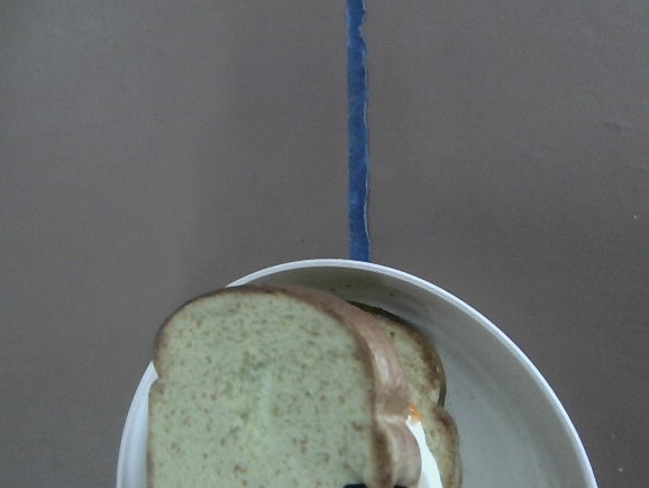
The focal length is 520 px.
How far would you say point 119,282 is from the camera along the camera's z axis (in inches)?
11.30

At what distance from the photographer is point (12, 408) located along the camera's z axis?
0.307 metres

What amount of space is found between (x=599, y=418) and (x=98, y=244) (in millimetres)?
261

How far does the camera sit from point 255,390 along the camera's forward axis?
0.155 m

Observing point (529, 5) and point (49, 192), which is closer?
point (529, 5)

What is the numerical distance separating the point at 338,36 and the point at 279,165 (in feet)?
0.228

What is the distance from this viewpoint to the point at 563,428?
0.199m

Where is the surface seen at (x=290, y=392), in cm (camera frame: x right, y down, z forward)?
(-1.0, 4.3, 15.2)

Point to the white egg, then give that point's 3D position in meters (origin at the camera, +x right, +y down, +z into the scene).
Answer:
[429, 478], at (0.032, 0.072, 0.160)

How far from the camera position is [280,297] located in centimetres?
15.6

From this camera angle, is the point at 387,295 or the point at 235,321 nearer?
the point at 235,321

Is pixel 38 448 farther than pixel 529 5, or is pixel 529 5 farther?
pixel 38 448

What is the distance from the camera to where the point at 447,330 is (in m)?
0.217

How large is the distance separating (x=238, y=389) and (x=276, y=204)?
4.69 inches

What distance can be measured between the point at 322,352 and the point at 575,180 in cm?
13.3

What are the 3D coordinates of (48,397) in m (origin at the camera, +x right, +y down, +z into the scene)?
(-0.156, 0.087, 0.298)

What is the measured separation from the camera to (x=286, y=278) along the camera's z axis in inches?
8.92

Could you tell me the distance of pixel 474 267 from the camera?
0.222m
